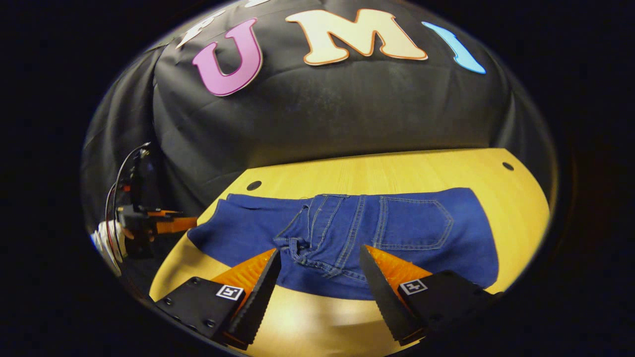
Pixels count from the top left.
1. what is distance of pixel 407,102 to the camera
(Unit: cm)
approximately 33.1 cm
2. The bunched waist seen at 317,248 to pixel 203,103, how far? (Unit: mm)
approximately 641 mm
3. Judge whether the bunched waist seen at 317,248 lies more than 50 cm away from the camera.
no
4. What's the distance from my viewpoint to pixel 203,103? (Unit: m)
approximately 0.401 m
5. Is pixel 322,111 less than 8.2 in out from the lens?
no
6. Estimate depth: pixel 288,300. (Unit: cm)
approximately 17.2 cm
